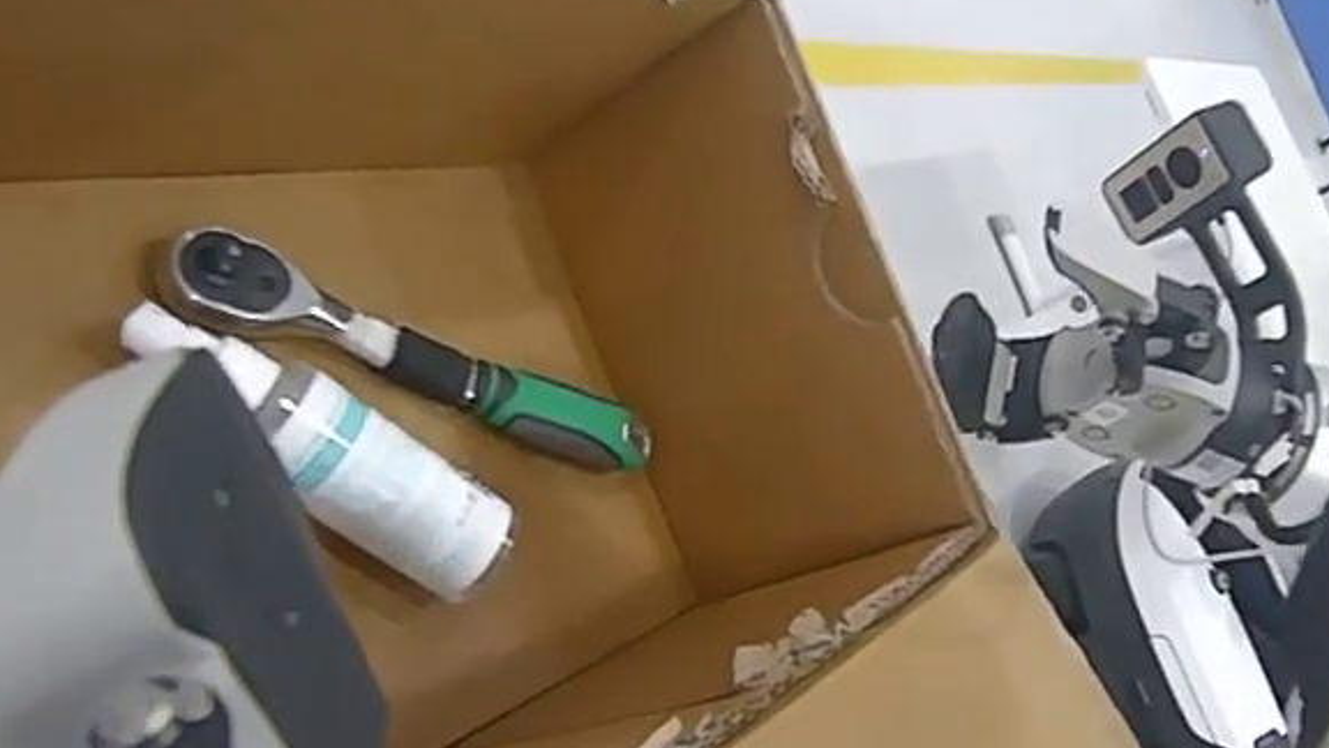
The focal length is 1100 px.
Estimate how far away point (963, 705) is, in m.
0.34
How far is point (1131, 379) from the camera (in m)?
0.41
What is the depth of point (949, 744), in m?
0.32
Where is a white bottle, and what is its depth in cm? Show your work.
Location: (377, 481)
Opposite edges: (130, 314), (492, 569)
Size in the image = sqrt((492 - 130)^2 + (569 - 314)^2) = 443 px
Physical size: about 14.0 cm
Depth = focal length * physical size / size in the image = 1100 * 14.0 / 443 = 34.8 cm
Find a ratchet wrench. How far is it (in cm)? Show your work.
Location: (400, 347)
Opposite edges: (154, 256), (649, 441)
Size in the image = sqrt((649 - 154)^2 + (441 - 256)^2) = 528 px
Physical size: about 20.4 cm
Depth = focal length * physical size / size in the image = 1100 * 20.4 / 528 = 42.5 cm
